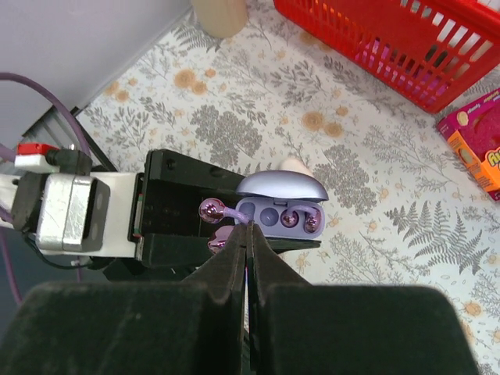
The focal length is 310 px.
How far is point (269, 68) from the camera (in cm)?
60.6
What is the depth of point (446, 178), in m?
0.50
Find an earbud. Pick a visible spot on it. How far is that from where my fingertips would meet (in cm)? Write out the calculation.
Where the fingertips would meet: at (247, 230), depth ≈ 14.9 cm
Earbud: at (212, 210), depth ≈ 14.8 cm
Forward = object depth - fingertip depth = 14.8 - 14.9 = -0.1 cm
Right of the fingertips ≈ -1.7 cm
Down from the fingertips ≈ -1.0 cm
Straight-line distance = √(forward² + right² + down²) = √((-0.1)² + (-1.7)² + (-1.0)²) = 2.0 cm
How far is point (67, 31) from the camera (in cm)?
57.8
